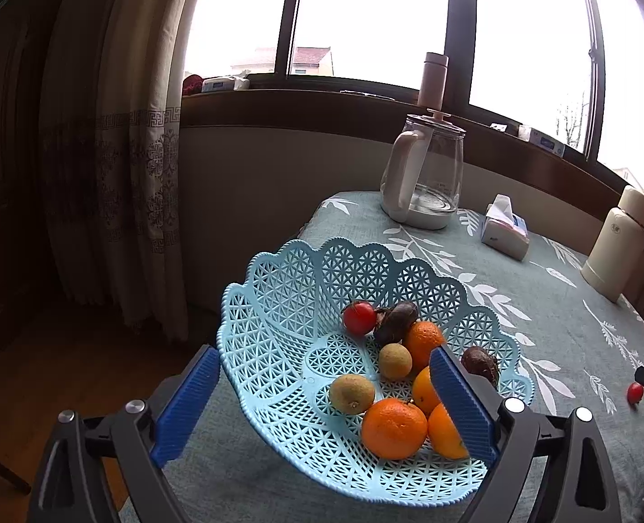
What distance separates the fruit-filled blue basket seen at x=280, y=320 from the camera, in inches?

Approx. 7.8 inches.

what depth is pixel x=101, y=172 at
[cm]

Approx. 67.2 centimetres.

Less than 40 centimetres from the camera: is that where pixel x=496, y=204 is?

No.

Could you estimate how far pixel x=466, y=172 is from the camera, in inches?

Approx. 24.9 inches.

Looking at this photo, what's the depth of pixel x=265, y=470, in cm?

Approx. 12.1 centimetres.

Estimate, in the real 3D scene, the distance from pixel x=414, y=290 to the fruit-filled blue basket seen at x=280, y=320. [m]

Approx. 0.126 metres.

